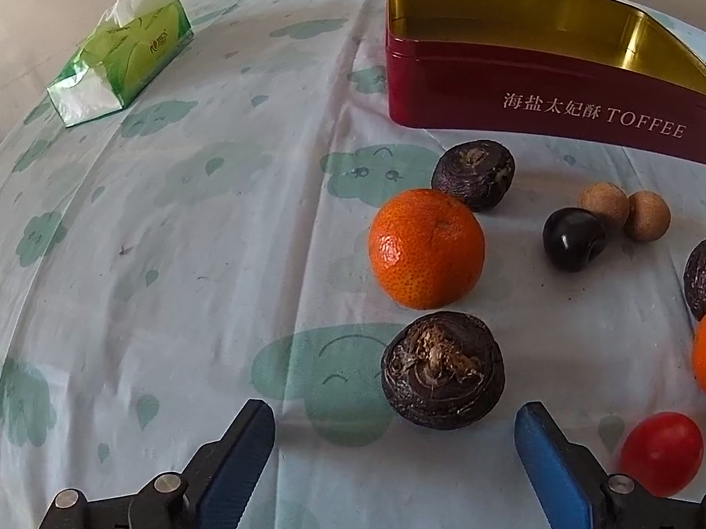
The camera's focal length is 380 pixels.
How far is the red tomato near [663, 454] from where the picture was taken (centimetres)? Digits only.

8.8

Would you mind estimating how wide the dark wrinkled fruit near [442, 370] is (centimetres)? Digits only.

3.7

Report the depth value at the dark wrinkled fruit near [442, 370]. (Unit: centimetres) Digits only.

10.4

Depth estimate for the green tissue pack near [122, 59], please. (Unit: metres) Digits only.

0.205

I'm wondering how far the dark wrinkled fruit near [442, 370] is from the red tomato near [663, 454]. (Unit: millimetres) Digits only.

75

